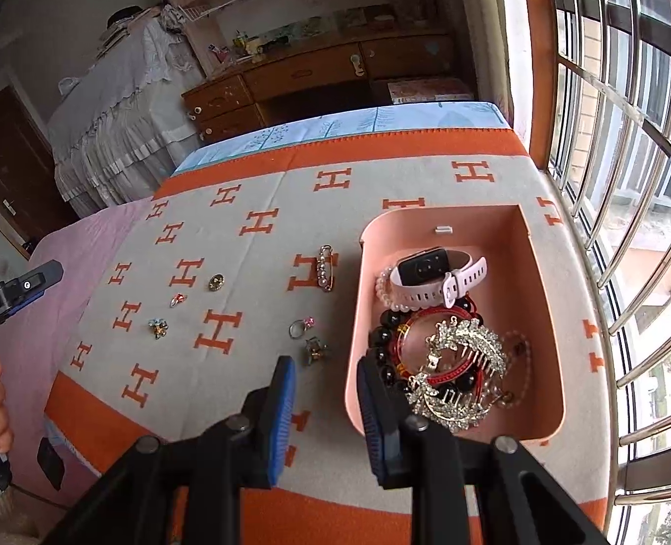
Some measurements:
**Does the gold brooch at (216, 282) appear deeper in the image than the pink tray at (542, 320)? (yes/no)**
Yes

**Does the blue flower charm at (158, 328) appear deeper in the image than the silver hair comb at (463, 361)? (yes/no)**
Yes

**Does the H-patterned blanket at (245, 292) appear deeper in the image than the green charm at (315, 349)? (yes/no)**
Yes

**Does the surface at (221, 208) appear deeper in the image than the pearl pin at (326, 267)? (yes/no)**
Yes

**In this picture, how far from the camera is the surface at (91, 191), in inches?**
Approximately 61.3 inches

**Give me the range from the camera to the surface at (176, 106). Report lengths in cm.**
Approximately 119.7 centimetres

